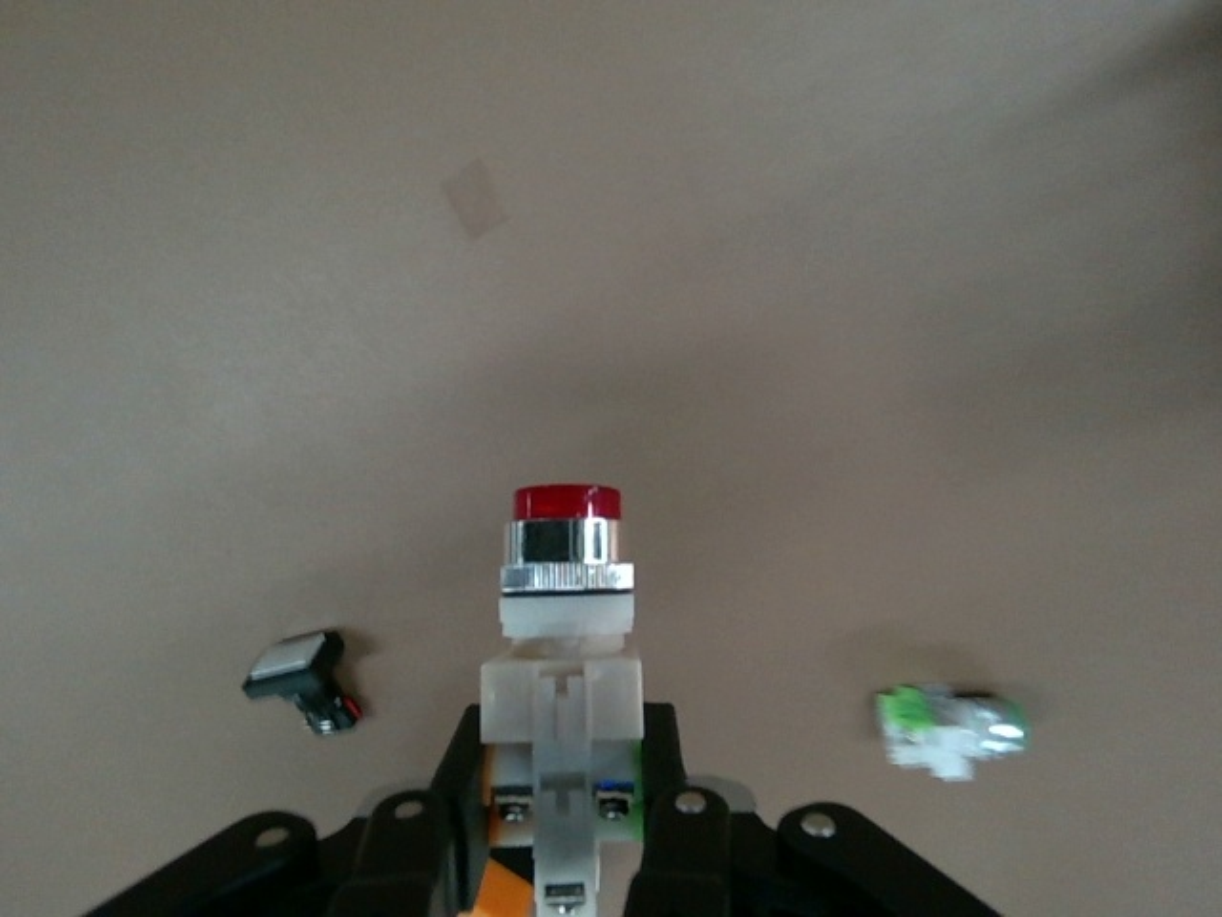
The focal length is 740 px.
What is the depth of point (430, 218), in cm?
34.3
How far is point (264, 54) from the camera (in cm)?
33.0
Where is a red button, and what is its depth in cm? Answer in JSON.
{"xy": [564, 574], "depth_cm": 14.3}
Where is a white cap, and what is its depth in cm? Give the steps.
Pixel: (568, 616)
Edge pixels: (503, 617), (632, 613)
Span in pixels = √((632 - 503)² + (617 - 613)²) = 129 px
Actual span ≈ 2.5 cm
Distance from the camera = focal length · actual span / span in pixels = 740 · 2.5 / 129 = 14.3 cm
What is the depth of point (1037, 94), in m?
0.289
